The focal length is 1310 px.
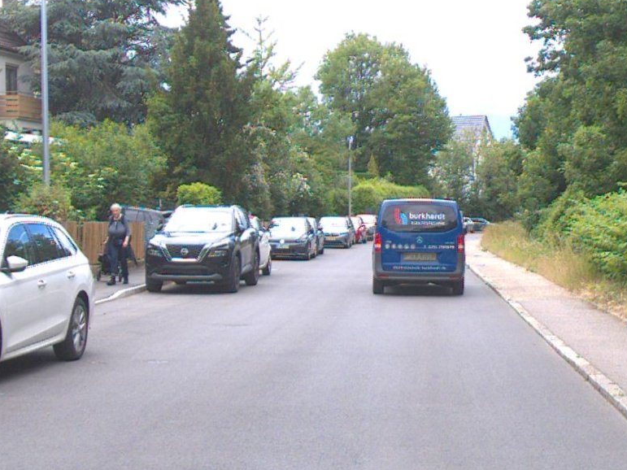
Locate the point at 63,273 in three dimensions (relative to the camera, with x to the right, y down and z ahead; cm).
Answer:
(-250, 36, 1343)

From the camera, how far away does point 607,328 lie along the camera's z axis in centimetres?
1768

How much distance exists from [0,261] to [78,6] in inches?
2071

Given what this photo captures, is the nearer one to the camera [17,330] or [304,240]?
[17,330]

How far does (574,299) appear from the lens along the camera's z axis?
78.5 feet

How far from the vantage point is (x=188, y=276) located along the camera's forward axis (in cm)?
2632

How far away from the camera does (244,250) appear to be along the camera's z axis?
27.3 m

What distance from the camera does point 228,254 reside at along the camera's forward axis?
86.9 feet

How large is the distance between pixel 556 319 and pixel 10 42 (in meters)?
47.3

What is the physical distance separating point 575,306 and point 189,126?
2873cm

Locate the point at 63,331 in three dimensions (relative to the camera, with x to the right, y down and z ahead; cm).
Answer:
(-251, 92, 1346)

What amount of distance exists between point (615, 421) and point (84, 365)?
5930 millimetres

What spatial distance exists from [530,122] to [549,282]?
40.6m

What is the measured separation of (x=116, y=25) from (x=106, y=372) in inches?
2037

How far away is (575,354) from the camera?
14.5m

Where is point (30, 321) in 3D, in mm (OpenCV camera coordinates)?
(-2612, 759, 12410)

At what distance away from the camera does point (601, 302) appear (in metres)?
22.1

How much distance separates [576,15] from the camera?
124ft

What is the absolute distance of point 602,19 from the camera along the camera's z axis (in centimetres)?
3681
